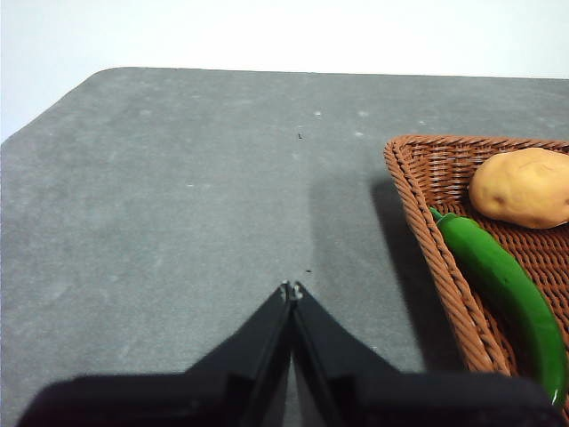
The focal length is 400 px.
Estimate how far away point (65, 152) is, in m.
0.443
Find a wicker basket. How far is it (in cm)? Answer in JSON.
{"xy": [431, 168], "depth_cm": 36.7}
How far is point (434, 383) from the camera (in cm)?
5.5
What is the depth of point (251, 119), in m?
0.539
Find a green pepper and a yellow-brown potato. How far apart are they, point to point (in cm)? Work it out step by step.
Green pepper: at (500, 280), depth: about 25.0 cm
Yellow-brown potato: at (518, 187), depth: about 30.7 cm
Offset in the image plane: about 7.5 cm
Depth offset = 30.7 - 25.0 = 5.7 cm
Total distance = sqrt(offset in the image plane^2 + depth offset^2) = sqrt(7.5^2 + 5.7^2) = 9.4 cm
